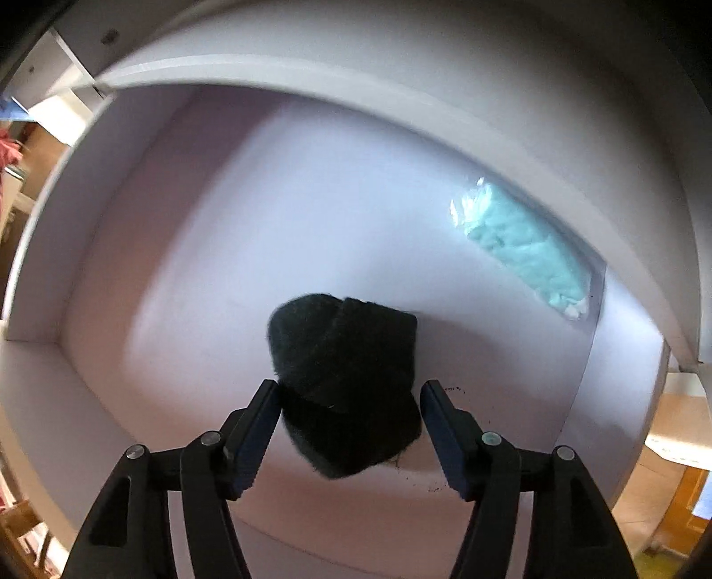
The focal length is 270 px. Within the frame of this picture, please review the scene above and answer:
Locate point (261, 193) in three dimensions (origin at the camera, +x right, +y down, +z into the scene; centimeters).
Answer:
(-5.8, -7.5, 16.4)

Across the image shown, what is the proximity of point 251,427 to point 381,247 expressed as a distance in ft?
0.389

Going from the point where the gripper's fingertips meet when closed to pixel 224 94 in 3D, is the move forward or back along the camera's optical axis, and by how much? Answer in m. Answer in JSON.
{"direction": "forward", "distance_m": 0.052}

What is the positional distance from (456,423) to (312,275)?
0.110 metres

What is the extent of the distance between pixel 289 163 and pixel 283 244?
6.1cm

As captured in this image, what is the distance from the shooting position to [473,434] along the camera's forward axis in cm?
7.4

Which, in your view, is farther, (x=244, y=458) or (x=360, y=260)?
(x=360, y=260)

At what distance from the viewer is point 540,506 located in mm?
47

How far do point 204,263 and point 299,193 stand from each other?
76mm

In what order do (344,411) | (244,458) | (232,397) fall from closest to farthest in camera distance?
(244,458)
(344,411)
(232,397)

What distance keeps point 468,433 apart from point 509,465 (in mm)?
20

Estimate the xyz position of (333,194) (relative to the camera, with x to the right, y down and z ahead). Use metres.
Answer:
(-0.010, -0.071, 0.162)

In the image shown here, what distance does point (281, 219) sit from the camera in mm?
161

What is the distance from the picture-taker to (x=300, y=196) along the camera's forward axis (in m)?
0.163

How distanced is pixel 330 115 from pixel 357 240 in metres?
0.110

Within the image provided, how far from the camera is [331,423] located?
102mm

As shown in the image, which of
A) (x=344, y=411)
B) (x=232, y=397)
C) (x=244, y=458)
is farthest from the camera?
(x=232, y=397)

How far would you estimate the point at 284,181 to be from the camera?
0.164 metres

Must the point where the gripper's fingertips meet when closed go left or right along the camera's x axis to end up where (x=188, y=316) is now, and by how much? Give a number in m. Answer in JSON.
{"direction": "left", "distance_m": 0.103}

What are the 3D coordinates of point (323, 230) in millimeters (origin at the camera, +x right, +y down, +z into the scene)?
(-16, -46, 159)

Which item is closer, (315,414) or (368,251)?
(315,414)

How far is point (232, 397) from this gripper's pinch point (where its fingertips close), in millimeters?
75

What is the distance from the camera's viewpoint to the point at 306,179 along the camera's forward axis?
0.164 m

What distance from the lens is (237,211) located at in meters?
0.162

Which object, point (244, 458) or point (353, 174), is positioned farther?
point (353, 174)

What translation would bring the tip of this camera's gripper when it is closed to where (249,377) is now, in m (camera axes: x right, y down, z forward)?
(-0.059, 0.004, 0.020)

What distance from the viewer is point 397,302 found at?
15.3 cm
